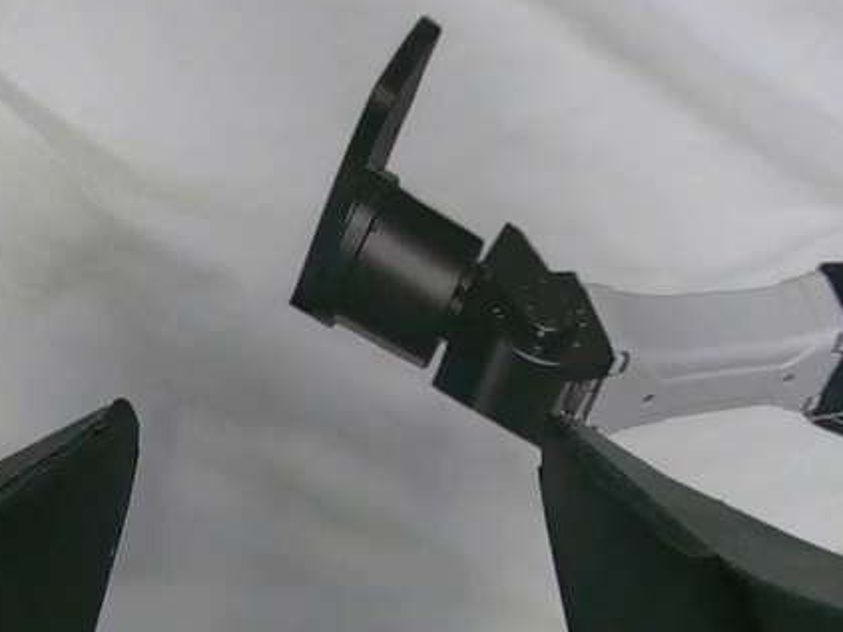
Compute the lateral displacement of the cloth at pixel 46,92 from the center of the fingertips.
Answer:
left 6.6 cm
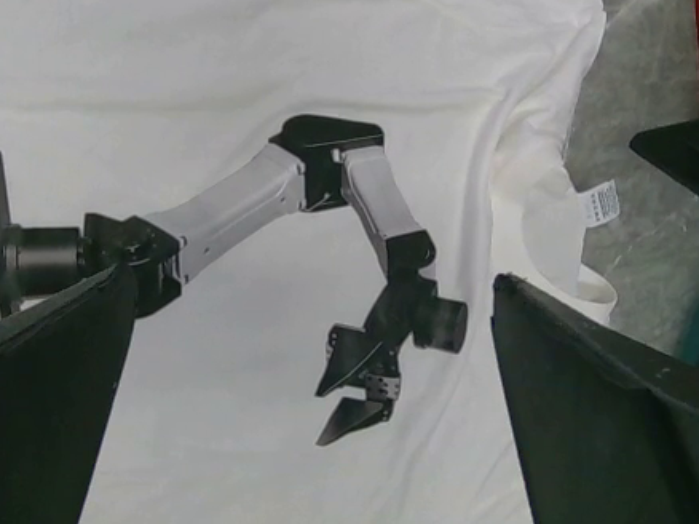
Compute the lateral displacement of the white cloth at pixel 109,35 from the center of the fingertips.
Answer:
left 12.5 cm
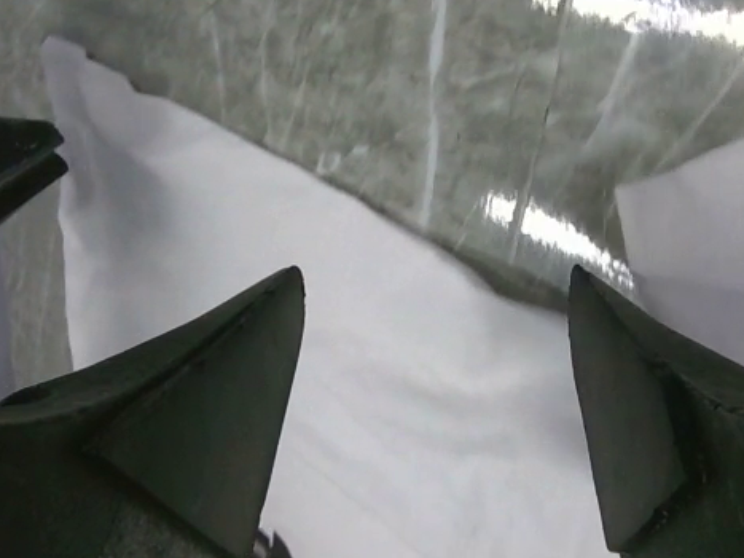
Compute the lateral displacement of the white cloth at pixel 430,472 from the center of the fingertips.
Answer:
left 0.3 cm
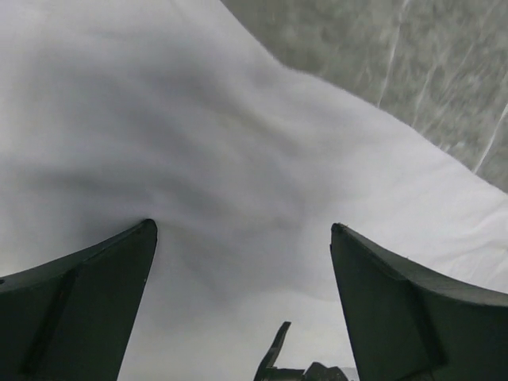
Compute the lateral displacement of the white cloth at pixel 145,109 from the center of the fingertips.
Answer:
left 4.0 cm
